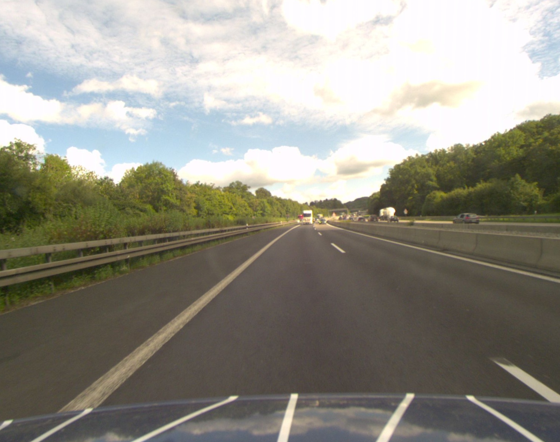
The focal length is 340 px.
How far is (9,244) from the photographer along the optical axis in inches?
387

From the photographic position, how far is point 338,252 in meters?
16.3

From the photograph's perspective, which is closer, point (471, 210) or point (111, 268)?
point (111, 268)

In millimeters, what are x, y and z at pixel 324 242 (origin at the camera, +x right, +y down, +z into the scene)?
(3070, 1478, 22580)

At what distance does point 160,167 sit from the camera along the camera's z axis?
65421mm

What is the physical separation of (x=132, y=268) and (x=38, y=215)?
1080 inches

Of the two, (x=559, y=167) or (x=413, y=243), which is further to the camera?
(x=559, y=167)

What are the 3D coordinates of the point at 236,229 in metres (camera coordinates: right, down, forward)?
(-4.18, 0.88, 34.18)

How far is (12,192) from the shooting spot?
101 ft

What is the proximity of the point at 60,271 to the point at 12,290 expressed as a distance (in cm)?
146

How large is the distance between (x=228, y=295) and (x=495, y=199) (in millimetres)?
72516

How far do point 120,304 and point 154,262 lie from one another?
23.9 ft

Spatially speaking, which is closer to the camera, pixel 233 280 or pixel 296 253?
pixel 233 280

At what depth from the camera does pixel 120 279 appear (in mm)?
11155

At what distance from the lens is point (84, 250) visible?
10078mm

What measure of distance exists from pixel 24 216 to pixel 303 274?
3311 cm

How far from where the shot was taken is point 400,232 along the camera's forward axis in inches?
888

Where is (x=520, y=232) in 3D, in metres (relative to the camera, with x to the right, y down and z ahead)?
(10.03, 0.50, 13.78)

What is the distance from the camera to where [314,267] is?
37.8 feet

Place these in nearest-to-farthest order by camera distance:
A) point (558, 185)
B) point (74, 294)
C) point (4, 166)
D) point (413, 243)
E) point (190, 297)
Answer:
point (190, 297)
point (74, 294)
point (413, 243)
point (4, 166)
point (558, 185)

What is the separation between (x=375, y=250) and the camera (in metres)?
16.9

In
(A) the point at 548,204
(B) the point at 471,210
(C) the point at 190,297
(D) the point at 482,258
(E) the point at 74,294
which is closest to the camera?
(C) the point at 190,297

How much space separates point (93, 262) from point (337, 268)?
735cm
